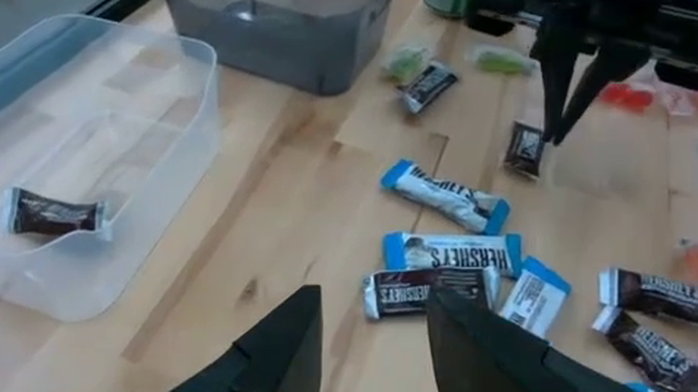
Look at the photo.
Of pixel x=369, y=372 and pixel x=166, y=222, the one farther from the camera is pixel x=166, y=222.
Measured from the camera, pixel x=171, y=301 is two hundred eighty-six millimetres away.
Relative to the camera, pixel x=177, y=241 sits at a depth of three hundred seventeen millimetres.
The picture puts pixel x=44, y=353 at a depth of two hundred fifty-eight millimetres.
The estimated depth of pixel x=423, y=389 from the camera is two hundred sixty-one millimetres.
